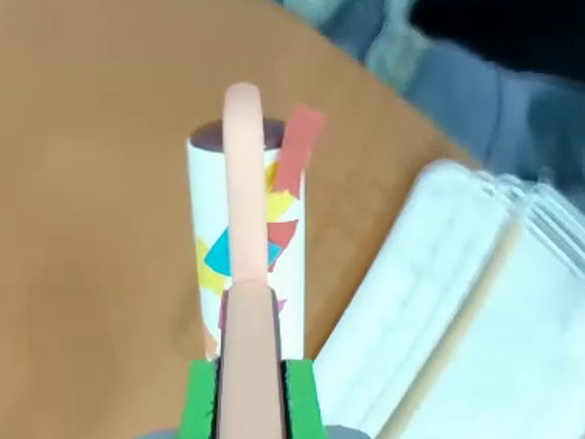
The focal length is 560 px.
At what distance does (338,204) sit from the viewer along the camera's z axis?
45.6cm

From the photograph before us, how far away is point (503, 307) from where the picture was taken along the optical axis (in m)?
0.54

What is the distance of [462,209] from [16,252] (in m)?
0.38

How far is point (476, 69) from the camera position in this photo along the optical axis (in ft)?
4.73

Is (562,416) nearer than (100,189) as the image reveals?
No

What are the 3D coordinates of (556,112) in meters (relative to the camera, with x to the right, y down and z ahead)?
(0.808, -0.328, 1.580)

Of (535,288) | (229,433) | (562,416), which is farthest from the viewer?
(562,416)

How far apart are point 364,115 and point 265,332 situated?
334 millimetres

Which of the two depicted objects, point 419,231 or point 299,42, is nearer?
point 299,42

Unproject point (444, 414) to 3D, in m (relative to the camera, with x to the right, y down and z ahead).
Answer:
(0.157, 0.196, 0.538)

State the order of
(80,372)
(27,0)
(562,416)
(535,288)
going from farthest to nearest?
1. (562,416)
2. (535,288)
3. (80,372)
4. (27,0)

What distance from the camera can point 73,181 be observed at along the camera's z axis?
14.85 inches

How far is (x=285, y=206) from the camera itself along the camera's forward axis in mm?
183

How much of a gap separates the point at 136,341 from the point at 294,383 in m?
0.31

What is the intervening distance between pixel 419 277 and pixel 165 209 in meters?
0.23

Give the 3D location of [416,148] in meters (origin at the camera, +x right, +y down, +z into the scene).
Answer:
(0.106, -0.061, 0.474)

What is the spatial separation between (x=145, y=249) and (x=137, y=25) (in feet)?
0.54

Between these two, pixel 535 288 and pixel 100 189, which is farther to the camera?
pixel 535 288

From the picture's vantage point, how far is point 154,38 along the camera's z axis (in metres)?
0.38

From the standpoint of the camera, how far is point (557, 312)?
1.888ft

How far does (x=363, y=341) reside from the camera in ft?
1.59

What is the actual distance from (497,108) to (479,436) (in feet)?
3.73

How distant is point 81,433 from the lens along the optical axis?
0.41m
